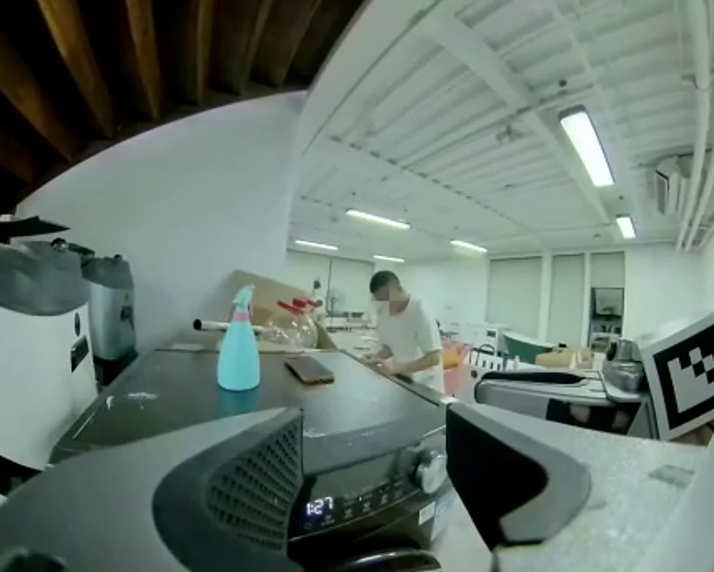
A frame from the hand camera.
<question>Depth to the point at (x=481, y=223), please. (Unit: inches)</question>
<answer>176.9 in</answer>
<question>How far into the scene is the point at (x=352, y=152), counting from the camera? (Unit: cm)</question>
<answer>273.4 cm</answer>
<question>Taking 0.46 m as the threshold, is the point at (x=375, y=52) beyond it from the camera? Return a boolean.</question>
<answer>True</answer>
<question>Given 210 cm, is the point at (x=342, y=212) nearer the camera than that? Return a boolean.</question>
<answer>False</answer>
